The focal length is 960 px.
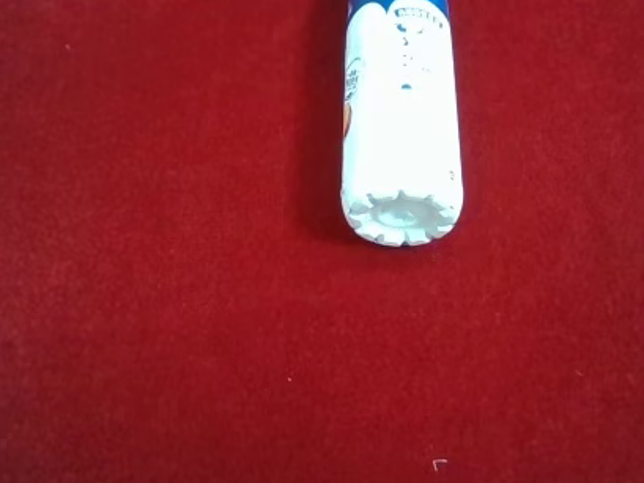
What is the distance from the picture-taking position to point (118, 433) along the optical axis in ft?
1.228

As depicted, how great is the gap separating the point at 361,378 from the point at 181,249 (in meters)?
0.096

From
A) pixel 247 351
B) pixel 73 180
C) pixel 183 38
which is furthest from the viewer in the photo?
pixel 183 38

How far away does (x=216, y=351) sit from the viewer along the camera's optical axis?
389 mm

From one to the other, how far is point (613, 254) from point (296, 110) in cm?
15.6

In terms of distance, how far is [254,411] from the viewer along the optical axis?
0.376 metres

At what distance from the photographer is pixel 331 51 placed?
46.6 centimetres

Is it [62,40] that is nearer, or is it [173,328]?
[173,328]

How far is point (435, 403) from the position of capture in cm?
37.4

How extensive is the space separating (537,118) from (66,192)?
217 millimetres

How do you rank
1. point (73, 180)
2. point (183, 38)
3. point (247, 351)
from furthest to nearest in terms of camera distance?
point (183, 38)
point (73, 180)
point (247, 351)

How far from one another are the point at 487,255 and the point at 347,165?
0.072 meters

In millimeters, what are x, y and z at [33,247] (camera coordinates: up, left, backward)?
(-2, 123, -416)

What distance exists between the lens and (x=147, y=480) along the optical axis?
0.365m

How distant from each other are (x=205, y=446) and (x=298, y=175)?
0.416 feet

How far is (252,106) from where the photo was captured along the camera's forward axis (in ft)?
1.477

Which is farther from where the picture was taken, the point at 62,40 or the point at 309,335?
the point at 62,40

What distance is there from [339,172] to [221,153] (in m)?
0.055

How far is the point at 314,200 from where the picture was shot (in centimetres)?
42.2

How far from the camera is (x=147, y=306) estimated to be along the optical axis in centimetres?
40.0

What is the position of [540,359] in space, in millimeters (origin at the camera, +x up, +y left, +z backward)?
(-47, -86, -382)

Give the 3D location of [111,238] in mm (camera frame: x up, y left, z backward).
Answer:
(1, 91, -417)

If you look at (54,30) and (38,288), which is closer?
(38,288)
